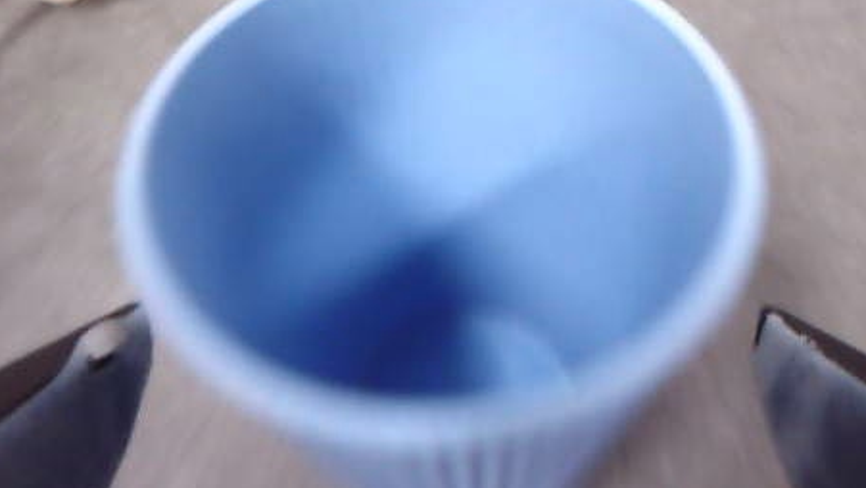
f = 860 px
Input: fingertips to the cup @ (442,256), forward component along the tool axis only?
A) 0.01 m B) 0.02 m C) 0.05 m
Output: C
